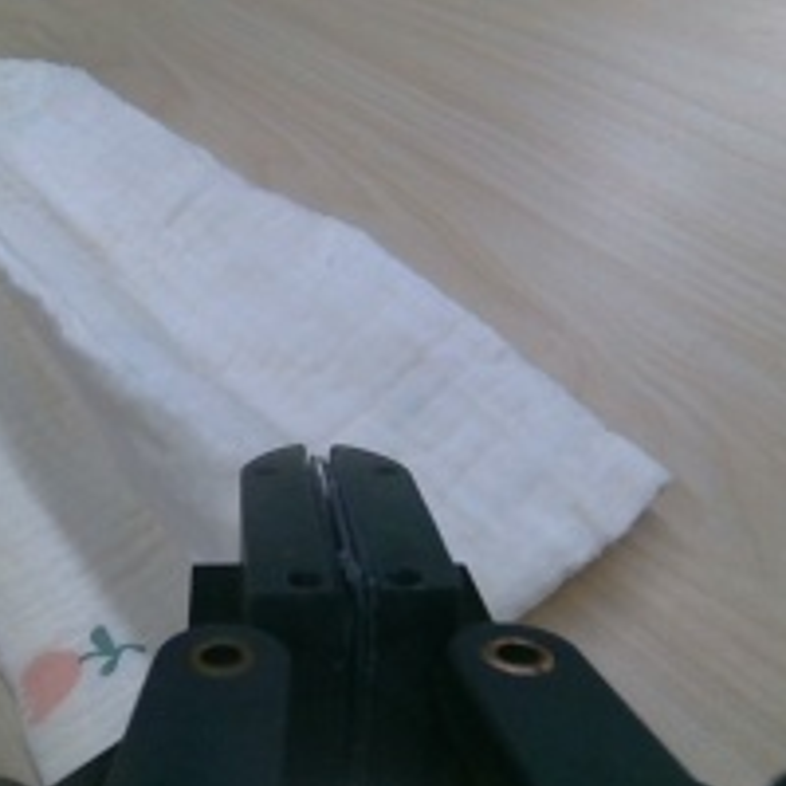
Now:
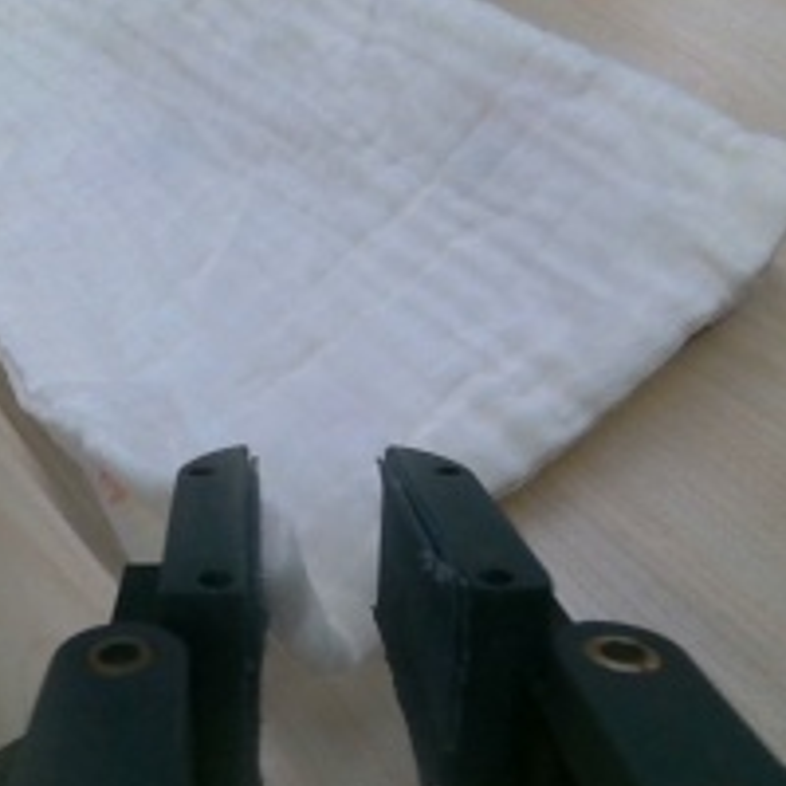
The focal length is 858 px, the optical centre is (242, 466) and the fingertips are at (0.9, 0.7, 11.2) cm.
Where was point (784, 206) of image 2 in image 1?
[641, 490]
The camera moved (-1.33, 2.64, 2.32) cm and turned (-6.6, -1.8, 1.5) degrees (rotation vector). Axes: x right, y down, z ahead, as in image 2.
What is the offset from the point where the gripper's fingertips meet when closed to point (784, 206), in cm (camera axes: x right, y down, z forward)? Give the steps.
Match in image 1: (641, 490)
Lens distortion: small
Corrected for the turn = (641, 490) rotated by (6.6, 1.8, -1.5) degrees = (675, 380)
Shift in y = 380 - 206 = 174 px
Pixels from centre = 380 - 466 = -86 px
Depth = (focal length * move down - pixels from centre * move ahead) / shift = (858 * 2.64 - (-86) * 2.32) / 174 = (2265.12 - (-199.52)) / 174 = 2464.64 / 174 = 14.2 cm
Right of the camera: about 9.1 cm
Down from the camera: about -4.4 cm
Offset = (right, down, depth) - fingertips = (9.1, -4.4, 14.2) - (0.9, 0.7, 11.2) = (8.2, -5.1, 3.0) cm
Between the fingers? no
